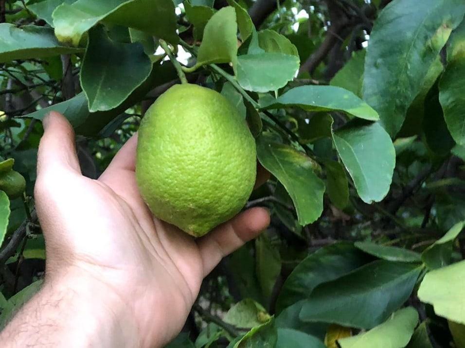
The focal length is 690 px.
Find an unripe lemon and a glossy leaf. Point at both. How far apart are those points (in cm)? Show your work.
Unripe lemon: at (195, 158), depth ≈ 39.2 cm
Glossy leaf: at (101, 118), depth ≈ 44.6 cm
Gap across the image ≈ 6.9 cm
Depth gap = 44.6 - 39.2 = 5.4 cm
Straight-line distance = √(gap across the image² + depth gap²) = √(6.9² + 5.4²) = 8.8 cm
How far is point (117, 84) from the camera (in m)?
0.38
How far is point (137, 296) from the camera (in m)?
0.45
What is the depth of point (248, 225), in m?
0.51
